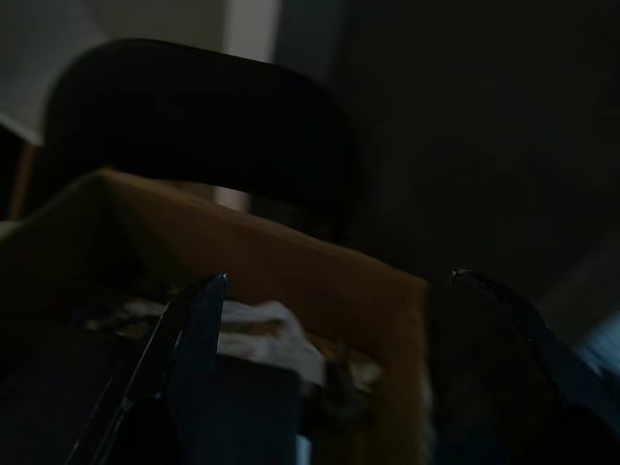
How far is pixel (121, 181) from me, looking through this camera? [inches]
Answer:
21
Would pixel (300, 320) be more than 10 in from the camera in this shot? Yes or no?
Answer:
yes
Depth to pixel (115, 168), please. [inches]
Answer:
22
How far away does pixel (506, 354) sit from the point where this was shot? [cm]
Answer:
8
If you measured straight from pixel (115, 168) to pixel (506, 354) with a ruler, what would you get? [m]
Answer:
0.58
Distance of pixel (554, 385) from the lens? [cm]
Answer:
7
